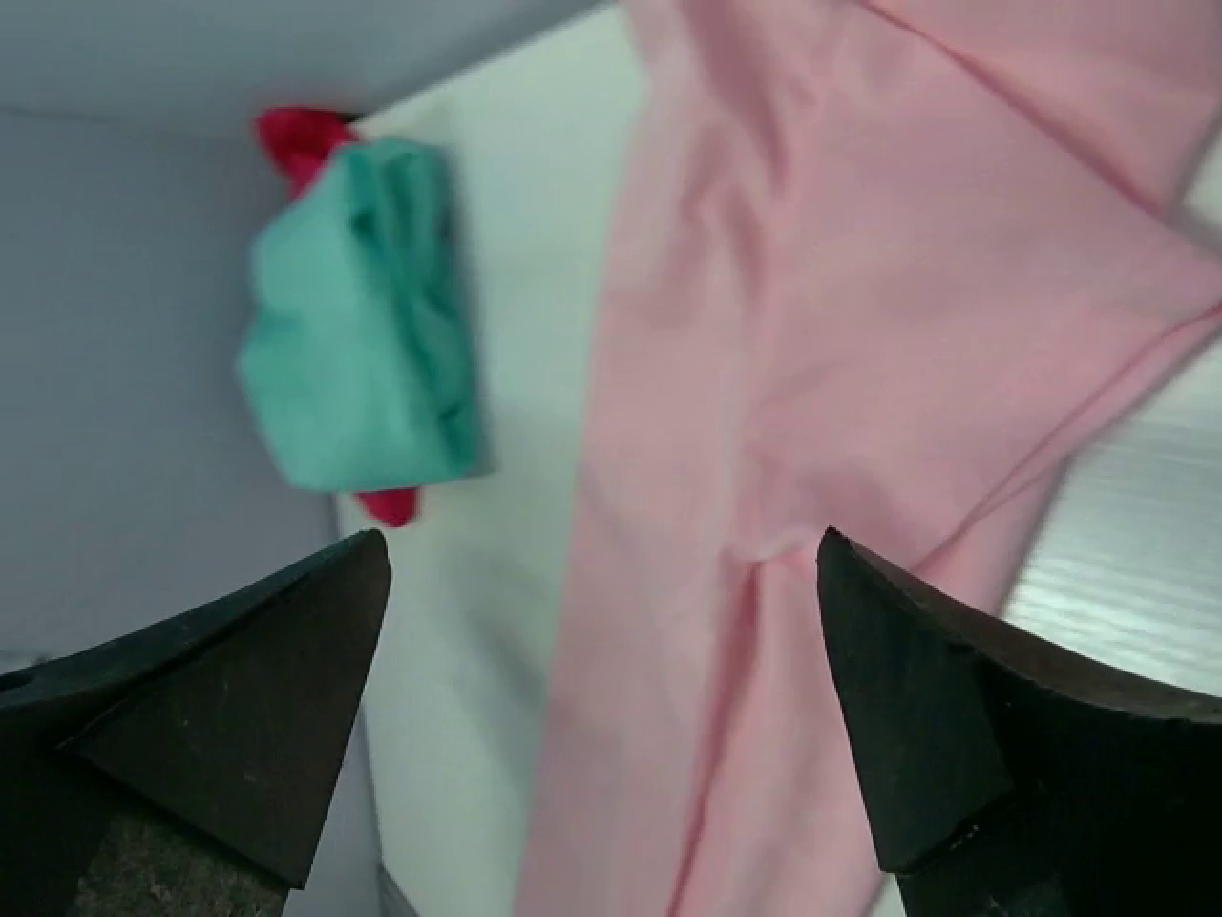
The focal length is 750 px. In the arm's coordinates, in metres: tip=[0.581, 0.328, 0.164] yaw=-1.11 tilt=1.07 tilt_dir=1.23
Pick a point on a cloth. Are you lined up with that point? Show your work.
Cloth: pixel (898, 266)
Spot straight below the gripper: (953, 462)
Error right in the picture ≈ -0.021 m
Error up in the picture ≈ 0.059 m
Picture right, in the arm's axes = (cos(yaw), sin(yaw)) = (cos(-1.11), sin(-1.11)) = (0.445, -0.896)
Picture up, in the arm's axes = (-sin(yaw), cos(yaw)) = (0.896, 0.445)
Move = error right × picture right + error up × picture up = -0.021 × (0.445, -0.896) + 0.059 × (0.896, 0.445) = (0.044, 0.045) m
Goal = tip + move = (0.581, 0.328) + (0.044, 0.045) = (0.625, 0.373) m
Distance to move = √(0.044² + 0.045²) = 0.063 m
Lined up (within 0.02 m)? 0.063 ≥ 0.02, so no
